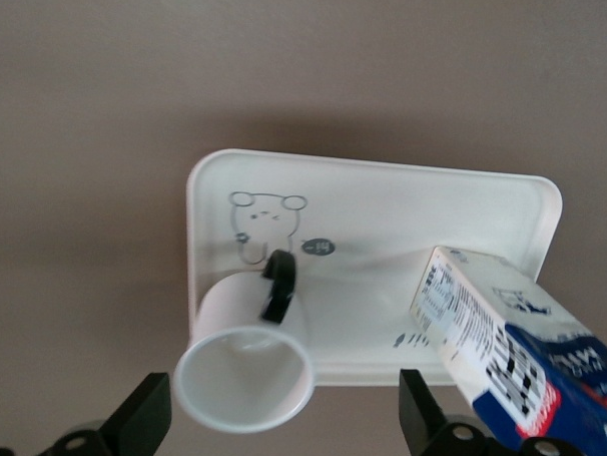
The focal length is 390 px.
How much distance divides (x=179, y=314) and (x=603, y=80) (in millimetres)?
393

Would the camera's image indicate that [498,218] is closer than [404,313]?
Yes

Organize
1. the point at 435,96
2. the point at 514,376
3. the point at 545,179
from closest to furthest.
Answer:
1. the point at 514,376
2. the point at 435,96
3. the point at 545,179

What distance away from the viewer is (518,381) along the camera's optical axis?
23.5 centimetres

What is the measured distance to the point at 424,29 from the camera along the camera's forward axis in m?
0.27

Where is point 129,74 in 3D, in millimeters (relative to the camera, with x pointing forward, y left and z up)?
(266, 118, 104)

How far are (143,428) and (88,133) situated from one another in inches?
8.87

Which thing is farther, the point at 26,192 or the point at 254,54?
the point at 26,192

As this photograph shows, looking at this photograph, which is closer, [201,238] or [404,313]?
[201,238]

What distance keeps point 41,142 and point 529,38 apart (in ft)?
1.18

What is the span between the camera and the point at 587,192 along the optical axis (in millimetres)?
329

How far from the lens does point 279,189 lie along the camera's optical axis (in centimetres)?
30.5

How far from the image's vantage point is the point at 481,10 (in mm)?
268

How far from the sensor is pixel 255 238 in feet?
1.05

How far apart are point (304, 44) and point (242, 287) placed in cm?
18.2

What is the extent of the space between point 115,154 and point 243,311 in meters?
0.15

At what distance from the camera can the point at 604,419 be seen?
0.586 ft

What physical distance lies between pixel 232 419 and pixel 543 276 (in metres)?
0.30

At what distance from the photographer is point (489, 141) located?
0.30 m

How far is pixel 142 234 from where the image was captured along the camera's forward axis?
31.1 centimetres

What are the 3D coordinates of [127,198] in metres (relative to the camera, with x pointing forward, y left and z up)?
(0.299, 0.134, 0.022)

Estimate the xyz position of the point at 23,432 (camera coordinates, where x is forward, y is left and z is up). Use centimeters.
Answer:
(37.5, 26.9, -19.7)

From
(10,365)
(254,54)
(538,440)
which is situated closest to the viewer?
(538,440)
